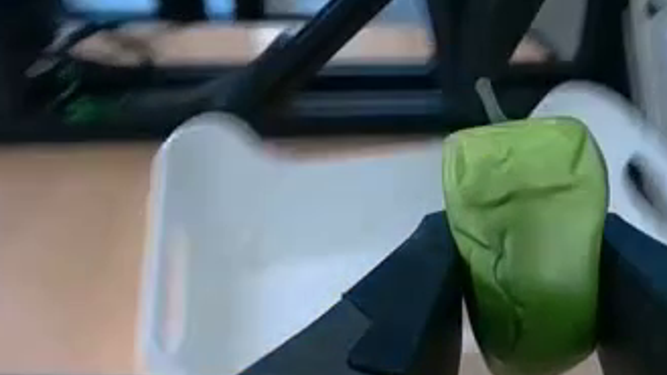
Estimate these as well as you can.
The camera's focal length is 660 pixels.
How far does the surface at (x=339, y=309) lie from the point of view of this shot (centimeters)? A rough figure will do. Return JSON. Answer: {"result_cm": 7}
Would you say the surface at (x=420, y=35) or the surface at (x=41, y=155) is farther from the camera? Return JSON. Answer: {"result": "surface at (x=420, y=35)"}
is the surface at (x=639, y=175) more distant from the lens than the surface at (x=282, y=274)
Return JSON. Answer: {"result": false}
Give me the range from the camera to the surface at (x=469, y=163). (in centimeters) A rough figure will do. Return JSON. Answer: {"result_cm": 9}
What distance is the surface at (x=262, y=365) from the camera at (centimeters)? A rough figure will do. Return JSON. Answer: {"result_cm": 7}
I want to know how far the surface at (x=639, y=175) is from the surface at (x=282, y=274). (in centimeters) A rough figure will do. Return JSON. Answer: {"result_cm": 17}
